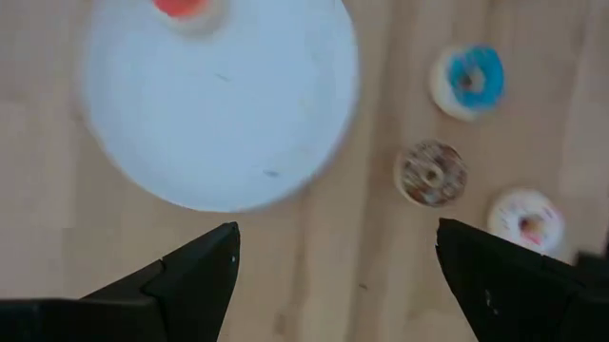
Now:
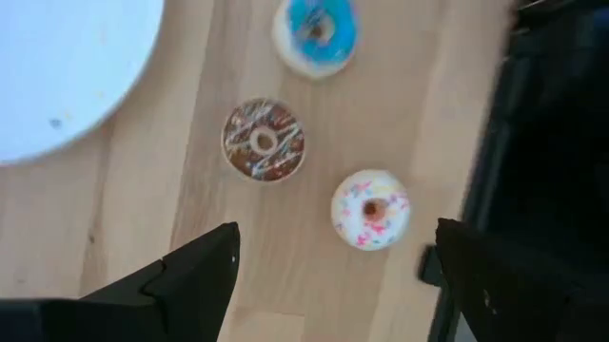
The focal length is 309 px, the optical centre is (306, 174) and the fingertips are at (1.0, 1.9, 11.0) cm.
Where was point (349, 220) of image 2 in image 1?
[509, 234]
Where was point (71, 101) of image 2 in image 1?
[286, 157]
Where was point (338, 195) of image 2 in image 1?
[495, 212]
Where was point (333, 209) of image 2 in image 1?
[492, 225]
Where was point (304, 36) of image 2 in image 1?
[461, 87]
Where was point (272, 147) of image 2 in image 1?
[441, 179]
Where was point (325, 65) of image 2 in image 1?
[480, 107]
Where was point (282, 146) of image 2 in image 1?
[449, 178]
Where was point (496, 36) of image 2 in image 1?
out of view
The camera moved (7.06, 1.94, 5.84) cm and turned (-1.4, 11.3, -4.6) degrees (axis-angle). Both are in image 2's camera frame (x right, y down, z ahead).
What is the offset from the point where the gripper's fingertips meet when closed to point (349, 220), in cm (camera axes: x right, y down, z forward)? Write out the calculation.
Match in image 1: (509, 234)
Lens distortion: small
With the camera's turn undone = (509, 234) rotated by (1.4, -11.3, 4.6) degrees = (426, 233)
Shift in x = 426 - 349 = 77 px
Pixels from centre = 426 - 306 = 120 px
Depth = (focal length · move right - pixels from centre · move ahead) / shift = (309 · 7.06 - 120 · 5.84) / 77 = (2181.54 - 700.8) / 77 = 1480.74 / 77 = 19.2 cm
Right of the camera = (x - centre x) · depth / focal length = (349 - 306) · 19.2 / 309 = 2.7 cm
Down from the camera = (y - centre y) · depth / focal length = (220 - 174) · 19.2 / 309 = 2.9 cm
From the fingertips = (right, down, depth) - fingertips = (2.7, 2.9, 19.2) - (1.0, 1.9, 11.0) = (1.7, 1.0, 8.2) cm
Would the fingertips close on that exact spot? no
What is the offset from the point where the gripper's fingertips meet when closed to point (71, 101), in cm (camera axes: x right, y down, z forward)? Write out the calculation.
Match in image 1: (286, 157)
Lens distortion: small
With the camera's turn undone = (286, 157) rotated by (1.4, -11.3, 4.6) degrees = (225, 145)
Shift in x = 225 - 71 = 154 px
Pixels from centre = 225 - 306 = -81 px
Depth = (focal length · move right - pixels from centre · move ahead) / shift = (309 · 7.06 - (-81) · 5.84) / 154 = (2181.54 - (-473.04)) / 154 = 2654.58 / 154 = 17.2 cm
Right of the camera ≈ -13.3 cm
Down from the camera ≈ -4.2 cm
From the fingertips = (right, down, depth) - fingertips = (-13.3, -4.2, 17.2) - (1.0, 1.9, 11.0) = (-14.3, -6.1, 6.2) cm
Would the fingertips close on that exact spot? no
